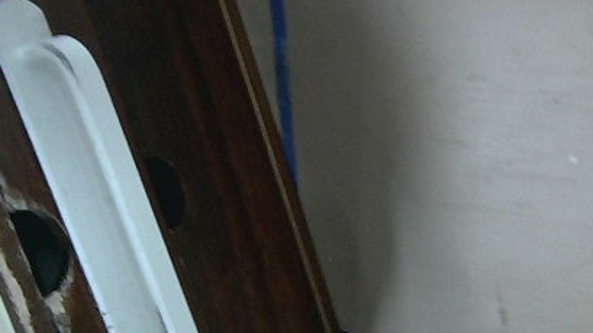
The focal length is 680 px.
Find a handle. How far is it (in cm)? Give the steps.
Pixel: (54, 77)
Edges: (64, 220), (142, 189)
Span in pixels = √((142 - 64)² + (220 - 189)²) = 84 px
Actual span ≈ 3.7 cm
Distance from the camera = focal length · actual span / span in pixels = 680 · 3.7 / 84 = 30.0 cm
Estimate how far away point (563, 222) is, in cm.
35.8
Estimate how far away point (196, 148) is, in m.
0.37
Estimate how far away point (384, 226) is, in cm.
42.1
